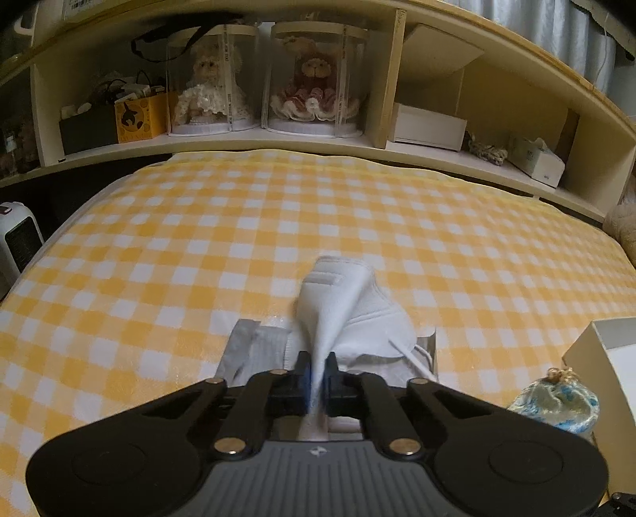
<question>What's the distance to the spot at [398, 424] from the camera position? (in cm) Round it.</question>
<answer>About 7 cm from the camera.</answer>
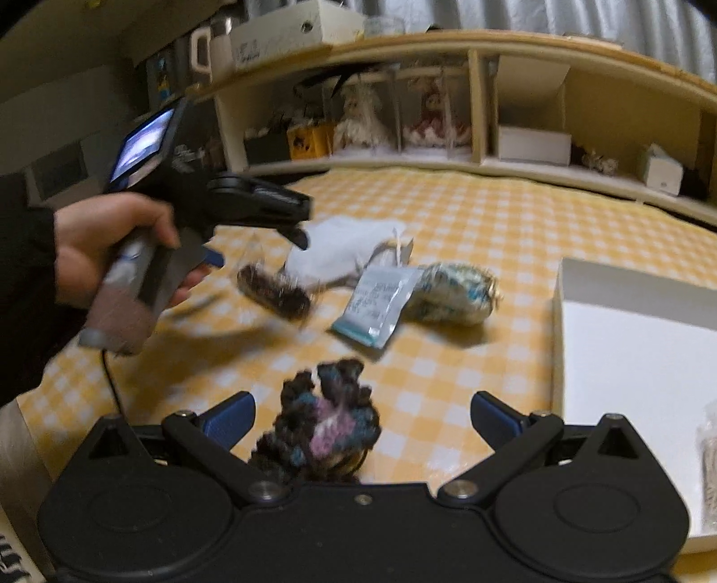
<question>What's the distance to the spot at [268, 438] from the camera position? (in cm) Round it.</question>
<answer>About 18 cm from the camera.</answer>
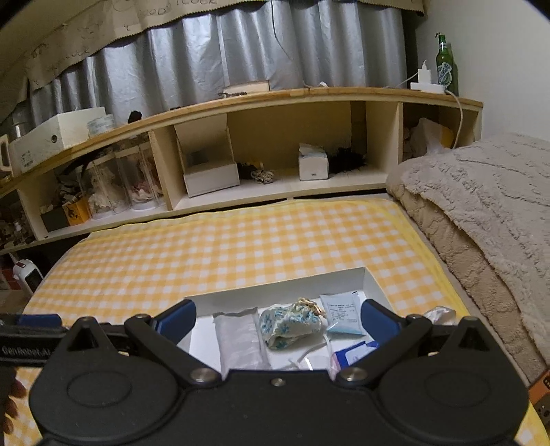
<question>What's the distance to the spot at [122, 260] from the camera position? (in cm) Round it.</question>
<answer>About 57 cm from the camera.</answer>
